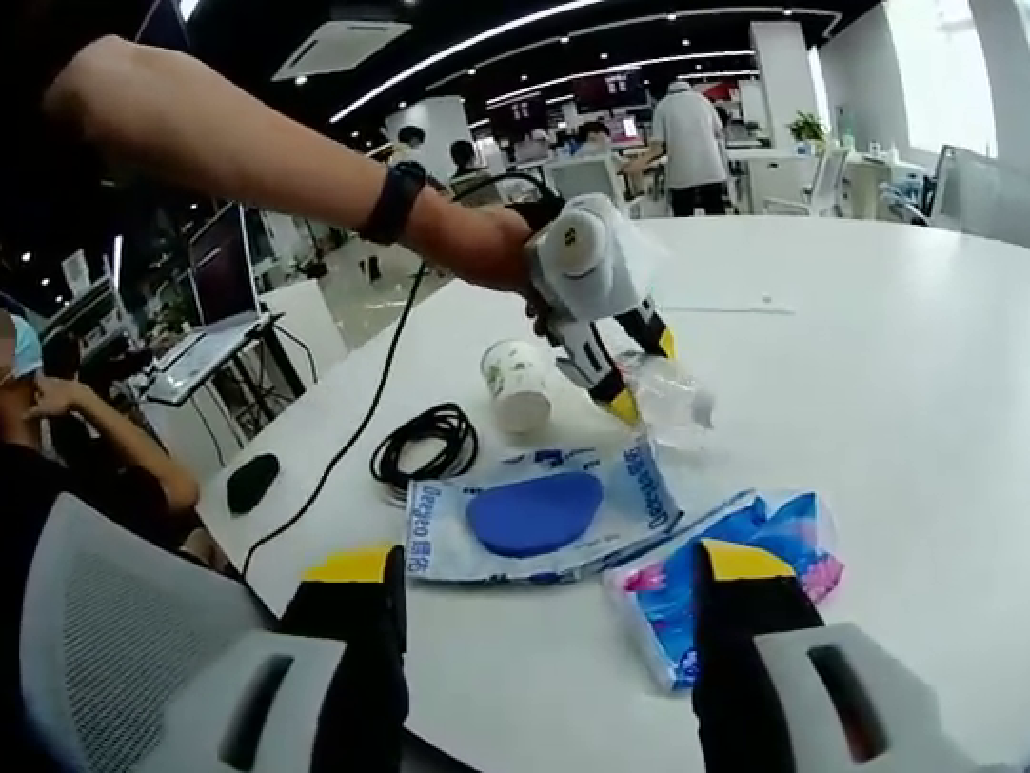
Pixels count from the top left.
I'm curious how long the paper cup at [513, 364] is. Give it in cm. Around 9.4 cm
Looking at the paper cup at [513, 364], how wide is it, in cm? Around 5.5 cm
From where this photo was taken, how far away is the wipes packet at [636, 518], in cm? Around 26.6 cm
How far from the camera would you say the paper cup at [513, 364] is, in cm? Around 39.4 cm
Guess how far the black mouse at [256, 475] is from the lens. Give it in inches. Around 16.4 in
